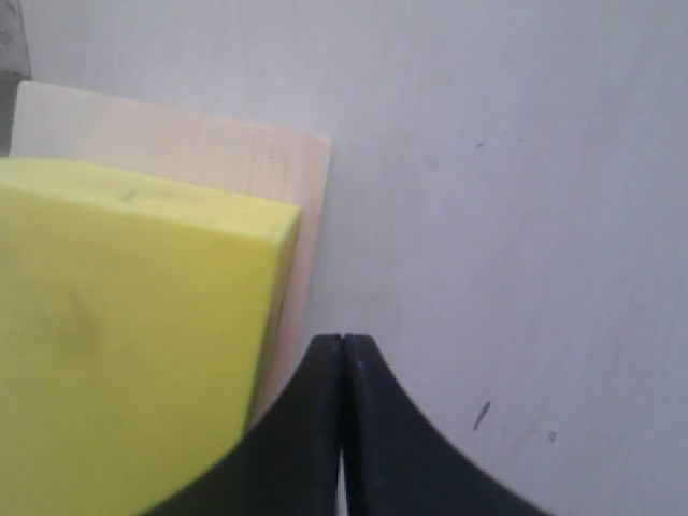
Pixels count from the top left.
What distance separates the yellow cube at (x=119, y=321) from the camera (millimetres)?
Around 77 mm
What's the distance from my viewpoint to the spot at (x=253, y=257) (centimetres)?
Around 7.7 cm
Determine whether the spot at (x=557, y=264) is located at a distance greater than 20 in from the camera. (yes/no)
No
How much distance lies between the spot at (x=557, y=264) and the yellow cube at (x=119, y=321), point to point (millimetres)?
Around 187 mm
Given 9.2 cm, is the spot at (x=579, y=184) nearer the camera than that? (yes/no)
No
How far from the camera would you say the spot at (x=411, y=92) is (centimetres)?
Around 20.9 cm
